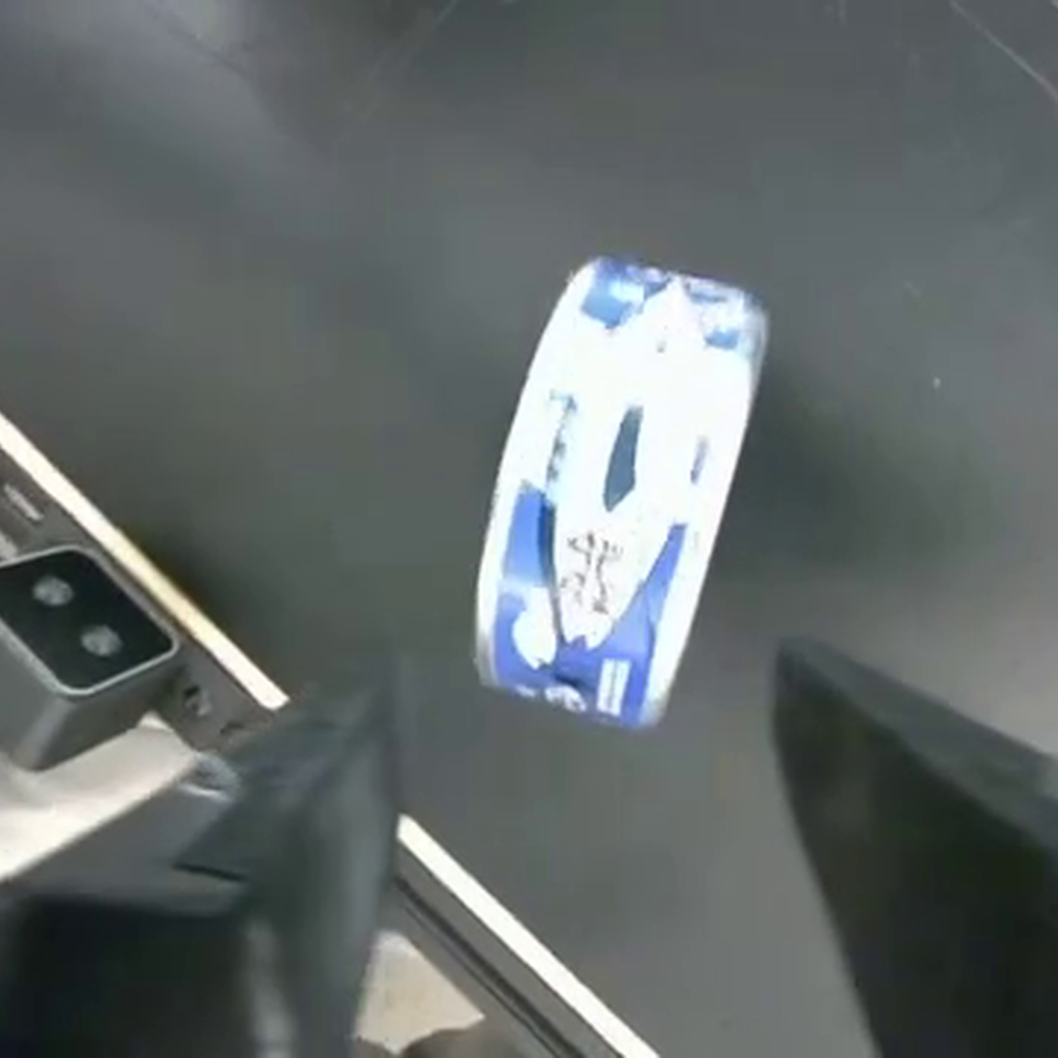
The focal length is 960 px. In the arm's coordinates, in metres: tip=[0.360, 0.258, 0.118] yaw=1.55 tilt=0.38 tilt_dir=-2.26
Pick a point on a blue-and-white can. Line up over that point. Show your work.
Blue-and-white can: at (621, 486)
Where the gripper would land: (668, 618)
Offset right in the image: about -0.006 m
Offset up in the image: about 0.020 m
Image right, in the arm's axes = (cos(yaw), sin(yaw)) = (cos(1.55), sin(1.55)) = (0.021, 1.000)
Image up, in the arm's axes = (-sin(yaw), cos(yaw)) = (-1.000, 0.021)
Move = offset right * image right + offset up * image up = -0.006 * (0.021, 1.000) + 0.020 * (-1.000, 0.021) = (-0.020, -0.006) m
Target = tip + move = (0.360, 0.258) + (-0.020, -0.006) = (0.340, 0.252) m
Length of the move = sqrt((-0.020)^2 + (-0.006)^2) = 0.021 m
Already lined up (within 0.02 m)? 0.021 >= 0.02, so no
